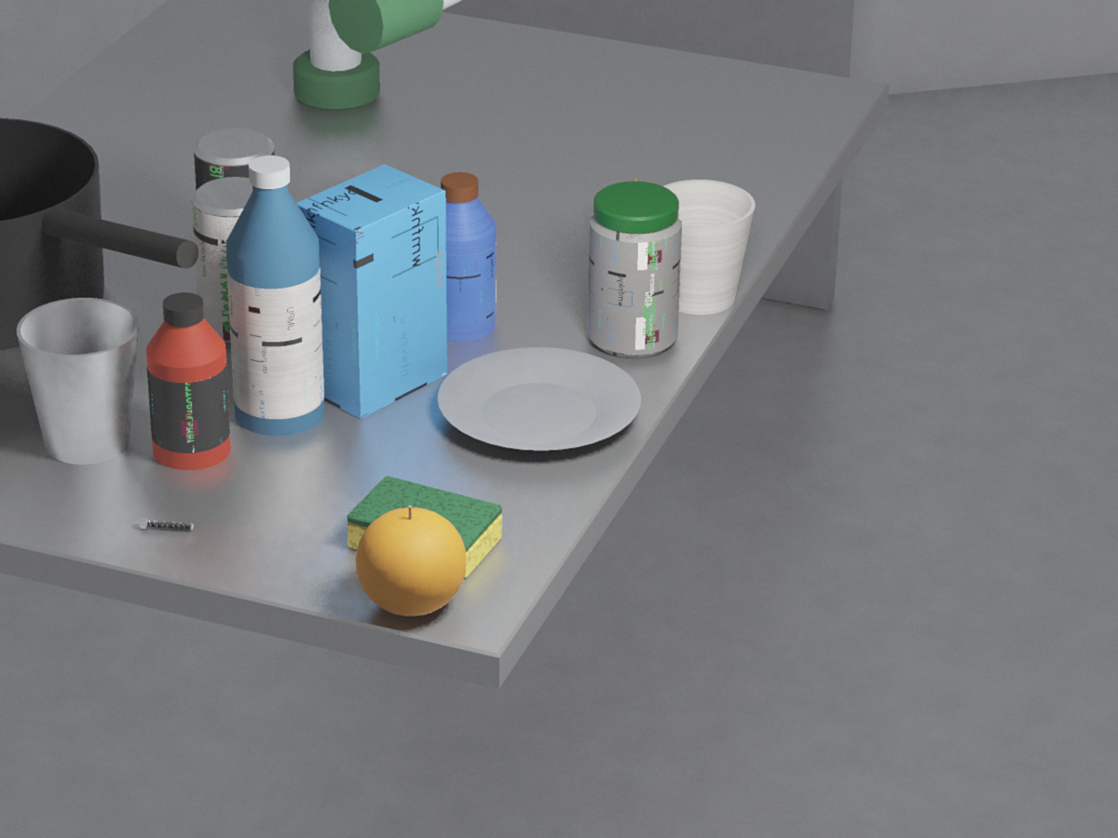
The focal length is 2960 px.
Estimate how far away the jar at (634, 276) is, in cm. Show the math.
Actual span: about 14.0 cm
Endpoints: (633, 357), (636, 182)
Span in pixels = sqrt((636 - 633)^2 + (357 - 182)^2) = 175 px
Depth = focal length * actual span / span in pixels = 2960 * 14.0 / 175 = 236.8 cm
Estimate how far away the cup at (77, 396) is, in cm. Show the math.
Actual span: about 12.7 cm
Endpoints: (77, 298), (77, 464)
Span in pixels = 464 - 298 = 166 px
Depth = focal length * actual span / span in pixels = 2960 * 12.7 / 166 = 226.5 cm
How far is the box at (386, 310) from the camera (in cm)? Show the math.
Actual span: about 17.9 cm
Endpoints: (367, 172), (399, 399)
Span in pixels = sqrt((399 - 367)^2 + (399 - 172)^2) = 229 px
Depth = focal length * actual span / span in pixels = 2960 * 17.9 / 229 = 231.4 cm
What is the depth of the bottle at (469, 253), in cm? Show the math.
Actual span: about 13.9 cm
Endpoints: (467, 173), (473, 340)
Span in pixels = sqrt((473 - 467)^2 + (340 - 173)^2) = 167 px
Depth = focal length * actual span / span in pixels = 2960 * 13.9 / 167 = 246.4 cm
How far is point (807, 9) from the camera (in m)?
4.120
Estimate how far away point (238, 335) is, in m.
2.244
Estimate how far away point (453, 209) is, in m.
2.360
